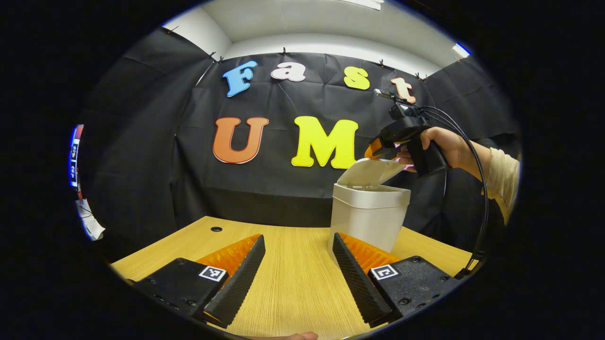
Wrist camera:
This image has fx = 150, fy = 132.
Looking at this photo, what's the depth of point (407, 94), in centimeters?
Approximately 68.4 cm.
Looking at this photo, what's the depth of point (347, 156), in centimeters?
Approximately 68.3 cm.
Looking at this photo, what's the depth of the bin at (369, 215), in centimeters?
Approximately 28.1 cm.
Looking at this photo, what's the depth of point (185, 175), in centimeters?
Approximately 61.5 cm.
